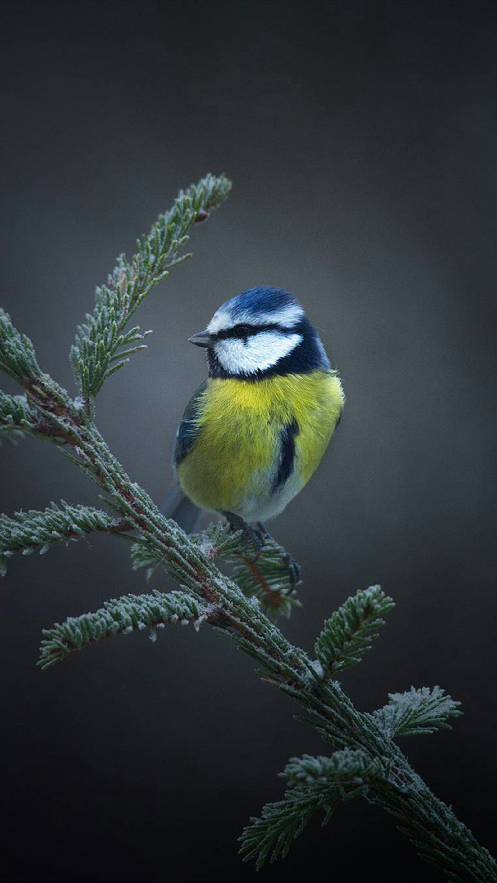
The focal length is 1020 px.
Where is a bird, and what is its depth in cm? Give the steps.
Position in the image: (255, 413)
Endpoints: (231, 527), (286, 291)
Size in pixels = √((286 - 231)² + (527 - 291)²) = 242 px
Physical size ≈ 7.6 cm
Distance from the camera = focal length · physical size / size in pixels = 1020 · 7.6 / 242 = 32.0 cm
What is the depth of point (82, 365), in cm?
22.5
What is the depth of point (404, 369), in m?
0.441
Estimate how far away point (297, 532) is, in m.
0.434
